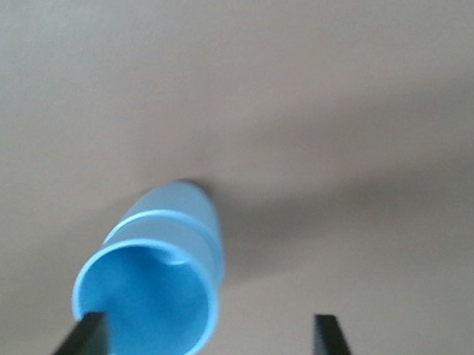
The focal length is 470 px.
Query: Relative to my fingertips, how far to the side is the blue cup seen at x=154, y=272, in cm? Use signs: + is left.
Result: +5.5
Query: What is the depth gap between the gripper fingertips and the blue cup seen at x=154, y=272, along the approach direction only, in cm?
Result: 18.2
